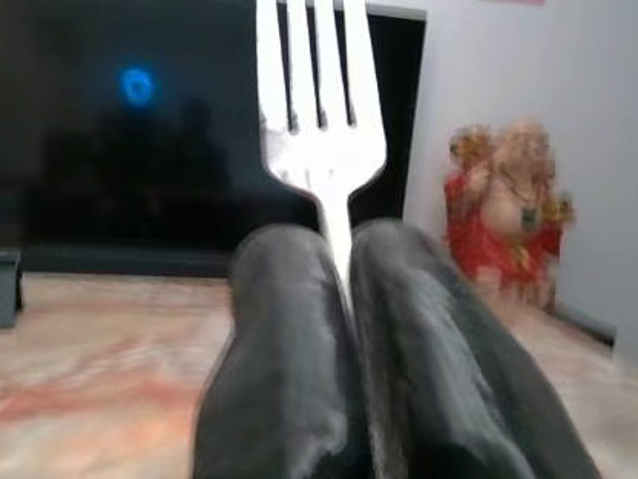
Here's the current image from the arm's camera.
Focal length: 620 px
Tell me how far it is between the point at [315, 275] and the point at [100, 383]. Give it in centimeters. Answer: 46.2
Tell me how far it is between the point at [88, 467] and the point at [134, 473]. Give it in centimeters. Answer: 2.9
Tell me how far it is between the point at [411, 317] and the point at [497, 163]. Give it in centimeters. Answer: 145.8
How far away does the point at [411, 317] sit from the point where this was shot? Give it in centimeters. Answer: 7.0
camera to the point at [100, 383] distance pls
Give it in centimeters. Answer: 49.3
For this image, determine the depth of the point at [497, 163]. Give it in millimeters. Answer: 1464
